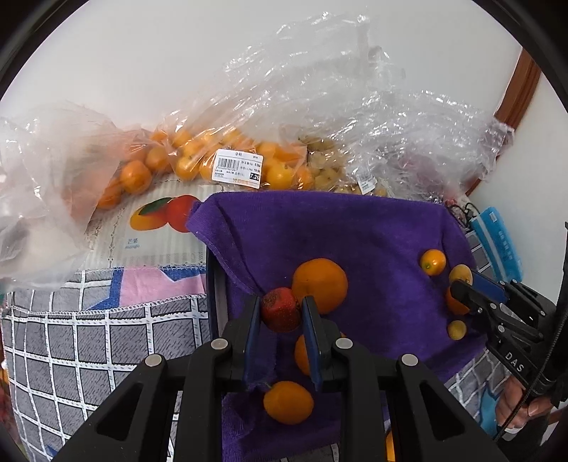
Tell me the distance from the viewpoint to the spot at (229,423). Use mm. 91 millimeters
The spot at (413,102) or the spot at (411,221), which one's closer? The spot at (413,102)
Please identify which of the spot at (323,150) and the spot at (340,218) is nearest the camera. The spot at (340,218)
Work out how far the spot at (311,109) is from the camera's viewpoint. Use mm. 217 millimeters
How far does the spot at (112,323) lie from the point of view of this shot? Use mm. 134 millimeters
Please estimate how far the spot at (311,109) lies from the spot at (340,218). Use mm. 132 millimeters
